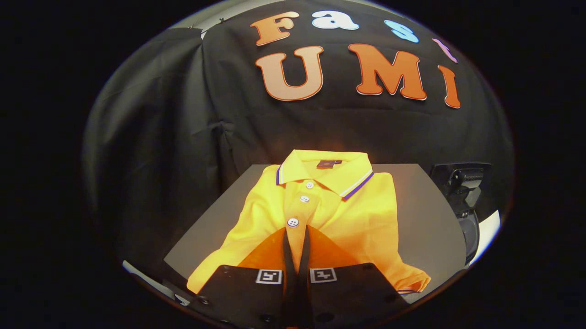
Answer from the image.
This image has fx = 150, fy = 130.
Prompt: What distance separates the spot at (174, 208) from the spot at (412, 168) (cm)? Tell me briefly.
Response: About 97.9 cm apart.

Prompt: Does the spot at (348, 87) or the spot at (412, 168) sit farther from the camera? Tell me briefly.
Response: Farther: the spot at (348, 87)

Prompt: Range to the spot at (273, 267) (cm)? Tell me briefly.
Response: The depth is 7.5 cm.

Prompt: Work out whether the spot at (258, 191) or the spot at (226, 118) is the more distant one. Tell me briefly.
Response: The spot at (226, 118) is more distant.

Prompt: Find the distance between the spot at (174, 208) and the camera. I need it in cm. Tell me briefly.
Response: 56.2 cm or so.

